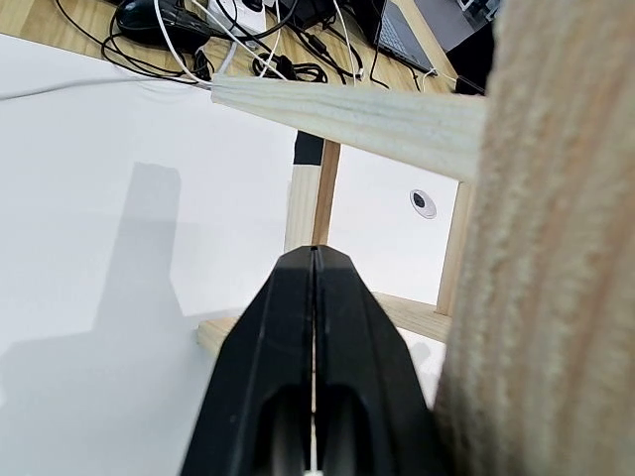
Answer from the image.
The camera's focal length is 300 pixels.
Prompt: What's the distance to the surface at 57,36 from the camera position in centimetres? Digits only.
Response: 32.1

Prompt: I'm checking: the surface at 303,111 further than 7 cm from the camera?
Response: yes

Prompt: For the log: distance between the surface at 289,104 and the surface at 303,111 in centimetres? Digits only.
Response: 0.9

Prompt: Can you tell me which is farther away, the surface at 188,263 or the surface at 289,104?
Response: surface at 188,263

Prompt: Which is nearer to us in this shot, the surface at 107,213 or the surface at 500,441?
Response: surface at 500,441

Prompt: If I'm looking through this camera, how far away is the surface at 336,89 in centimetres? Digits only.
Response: 9.5

